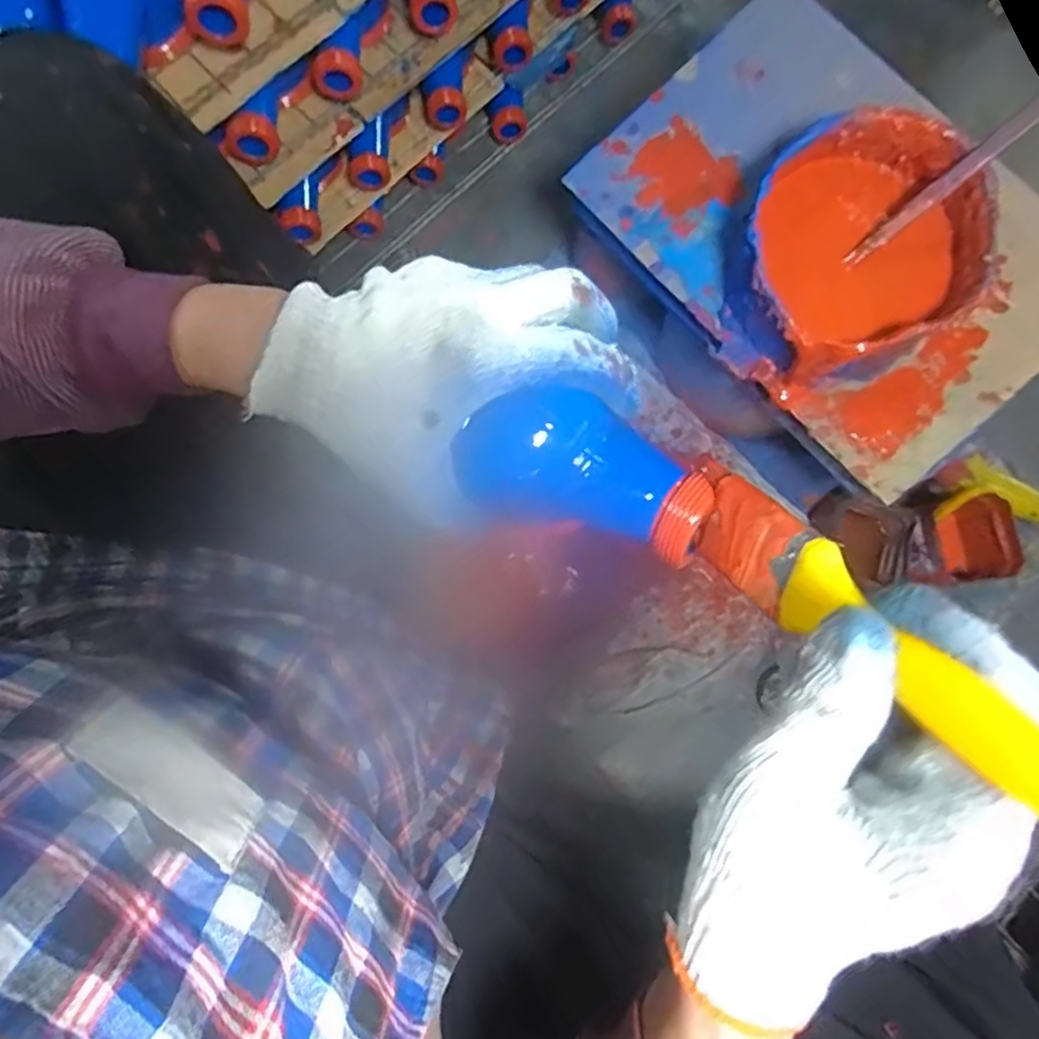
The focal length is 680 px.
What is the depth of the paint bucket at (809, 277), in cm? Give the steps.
Edge pixels: (725, 240), (993, 240)
Physical size ≈ 20.1 cm
Size in pixels = 993 - 725 = 268 px
Distance = focal length × physical size / size in pixels = 680 × 20.1 / 268 = 51.0 cm
